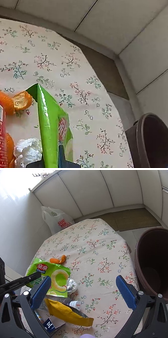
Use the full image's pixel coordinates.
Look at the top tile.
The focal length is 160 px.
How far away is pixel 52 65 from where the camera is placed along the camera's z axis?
352mm

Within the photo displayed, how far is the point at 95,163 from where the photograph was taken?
0.254 metres

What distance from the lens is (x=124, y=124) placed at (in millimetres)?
844

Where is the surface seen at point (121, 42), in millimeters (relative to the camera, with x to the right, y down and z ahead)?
(289, -318, 1116)

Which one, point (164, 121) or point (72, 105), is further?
point (164, 121)

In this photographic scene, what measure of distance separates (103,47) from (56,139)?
3.643 ft

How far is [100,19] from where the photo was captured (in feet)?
3.136

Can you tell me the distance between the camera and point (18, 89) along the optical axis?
0.831 ft

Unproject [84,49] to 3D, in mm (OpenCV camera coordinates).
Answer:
(8, -240, 1080)

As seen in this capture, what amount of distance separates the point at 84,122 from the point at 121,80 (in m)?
0.910

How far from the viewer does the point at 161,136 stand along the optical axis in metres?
0.491

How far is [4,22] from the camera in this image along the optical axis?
14.03 inches

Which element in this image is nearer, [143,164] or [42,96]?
[42,96]

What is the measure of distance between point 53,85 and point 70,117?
0.244 ft

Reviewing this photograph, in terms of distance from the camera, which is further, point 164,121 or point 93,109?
point 164,121

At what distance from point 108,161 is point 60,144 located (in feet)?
0.691

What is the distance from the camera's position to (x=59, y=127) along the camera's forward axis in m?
0.111
